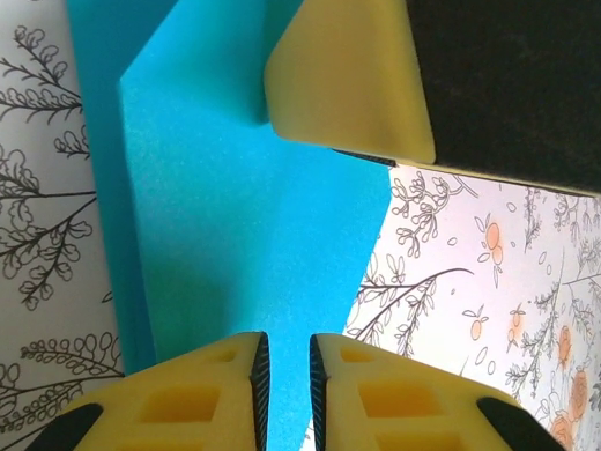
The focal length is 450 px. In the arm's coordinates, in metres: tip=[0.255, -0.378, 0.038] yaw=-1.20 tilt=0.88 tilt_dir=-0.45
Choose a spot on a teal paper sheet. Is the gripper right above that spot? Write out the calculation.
Teal paper sheet: at (243, 228)
Where the gripper would land: (233, 336)
Offset right in the image: about 0.002 m
Offset up in the image: about 0.026 m
Image right, in the arm's axes = (cos(yaw), sin(yaw)) = (cos(-1.20), sin(-1.20)) = (0.362, -0.932)
Image up, in the arm's axes = (-sin(yaw), cos(yaw)) = (0.932, 0.362)
Move = offset right * image right + offset up * image up = 0.002 * (0.362, -0.932) + 0.026 * (0.932, 0.362) = (0.025, 0.008) m
Goal = tip + move = (0.255, -0.378) + (0.025, 0.008) = (0.280, -0.370) m
Length of the move = sqrt(0.025^2 + 0.008^2) = 0.026 m
Lined up (within 0.02 m)? 0.026 >= 0.02, so no
